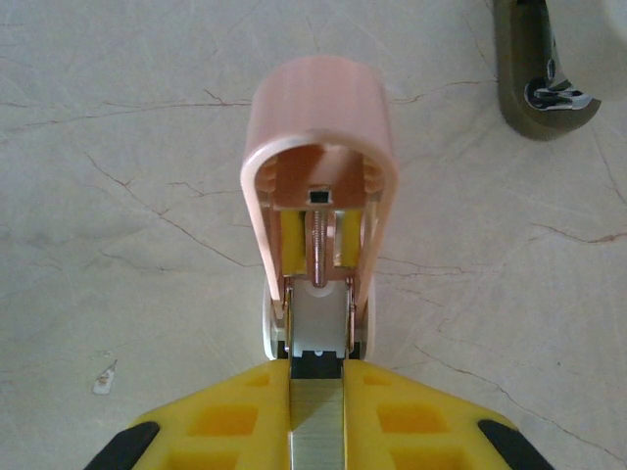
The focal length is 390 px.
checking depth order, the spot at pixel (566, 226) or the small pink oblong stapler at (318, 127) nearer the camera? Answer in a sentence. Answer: Of the spot at pixel (566, 226) and the small pink oblong stapler at (318, 127), the lower depth value goes to the small pink oblong stapler at (318, 127).
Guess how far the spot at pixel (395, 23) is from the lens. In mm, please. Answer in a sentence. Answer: By my estimate, the spot at pixel (395, 23) is 121 millimetres from the camera.
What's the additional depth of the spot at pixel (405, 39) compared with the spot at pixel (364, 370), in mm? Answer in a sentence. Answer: Behind the spot at pixel (364, 370), at a greater camera distance, sits the spot at pixel (405, 39), by 39 millimetres.
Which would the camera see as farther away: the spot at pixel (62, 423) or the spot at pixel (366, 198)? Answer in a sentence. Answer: Comparing the spot at pixel (62, 423) with the spot at pixel (366, 198), the object at greater depth is the spot at pixel (62, 423).
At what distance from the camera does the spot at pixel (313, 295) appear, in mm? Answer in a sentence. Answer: The distance between the lens and the spot at pixel (313, 295) is 90 millimetres.
